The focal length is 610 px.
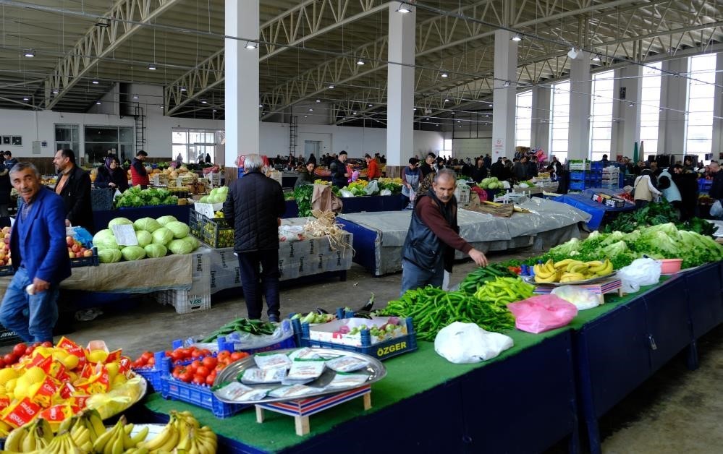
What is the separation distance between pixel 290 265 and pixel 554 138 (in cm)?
3033

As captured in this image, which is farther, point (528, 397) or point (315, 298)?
point (315, 298)

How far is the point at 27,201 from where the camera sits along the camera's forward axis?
379 centimetres

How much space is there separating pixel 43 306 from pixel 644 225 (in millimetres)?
6492

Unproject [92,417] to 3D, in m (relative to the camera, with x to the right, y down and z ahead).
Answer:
(-0.83, 0.59, 1.88)

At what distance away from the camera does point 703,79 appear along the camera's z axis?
27.0 metres

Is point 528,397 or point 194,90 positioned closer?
point 528,397

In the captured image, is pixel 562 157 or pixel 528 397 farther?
pixel 562 157

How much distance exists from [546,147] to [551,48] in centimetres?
1062

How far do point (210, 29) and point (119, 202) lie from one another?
9.82m

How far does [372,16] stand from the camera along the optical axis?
18422 millimetres

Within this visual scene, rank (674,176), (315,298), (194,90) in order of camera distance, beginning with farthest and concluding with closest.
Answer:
(194,90), (674,176), (315,298)

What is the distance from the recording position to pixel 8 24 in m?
16.4

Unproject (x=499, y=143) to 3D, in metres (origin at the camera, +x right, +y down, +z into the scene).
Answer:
(4.22, -2.55, 18.61)

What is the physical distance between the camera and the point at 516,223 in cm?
972

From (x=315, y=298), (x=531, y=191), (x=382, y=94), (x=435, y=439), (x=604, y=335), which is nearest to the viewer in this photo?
(x=435, y=439)

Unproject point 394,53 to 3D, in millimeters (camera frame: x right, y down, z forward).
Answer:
(826, -4398, 15469)

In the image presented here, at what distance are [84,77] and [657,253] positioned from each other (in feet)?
77.3

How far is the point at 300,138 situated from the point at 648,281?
3120cm

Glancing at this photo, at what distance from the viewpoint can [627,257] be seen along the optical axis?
4812 millimetres

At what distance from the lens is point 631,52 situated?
1069 inches

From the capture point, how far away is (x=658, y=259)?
4.93 m

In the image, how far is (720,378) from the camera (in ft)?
15.4
